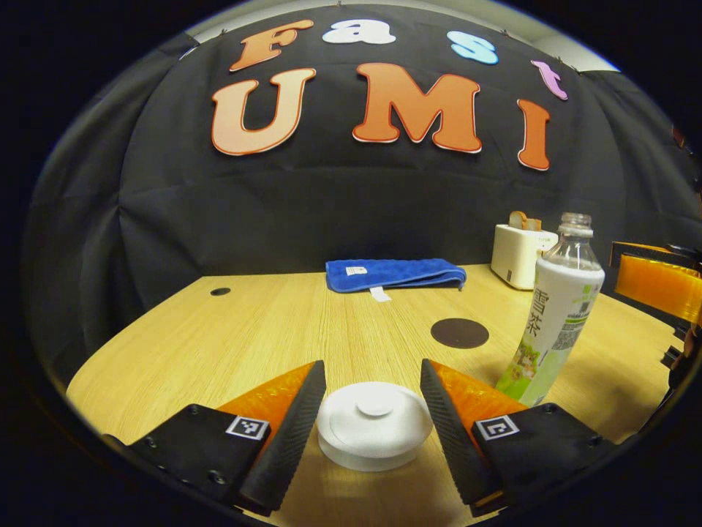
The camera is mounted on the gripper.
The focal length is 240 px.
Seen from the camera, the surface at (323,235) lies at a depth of 0.64 m.
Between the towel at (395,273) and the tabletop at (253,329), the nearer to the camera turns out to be the tabletop.
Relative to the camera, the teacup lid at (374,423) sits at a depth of 0.12 m.
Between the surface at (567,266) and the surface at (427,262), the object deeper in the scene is the surface at (427,262).
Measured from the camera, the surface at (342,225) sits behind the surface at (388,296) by 0.11 m.
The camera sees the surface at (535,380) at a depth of 0.13 m.
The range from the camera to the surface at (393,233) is 0.63 m.
